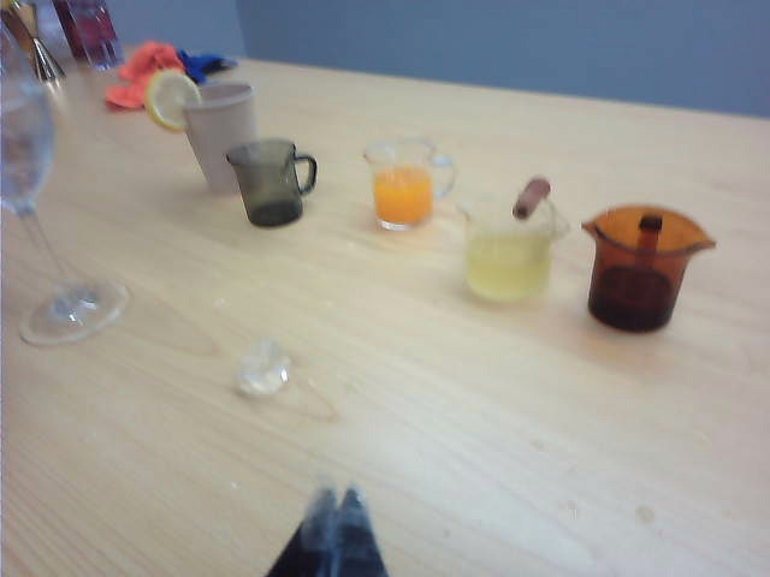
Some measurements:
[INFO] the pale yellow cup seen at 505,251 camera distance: 361 mm
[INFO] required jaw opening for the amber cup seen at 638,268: 60 mm
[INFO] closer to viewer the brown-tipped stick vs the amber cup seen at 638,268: the amber cup
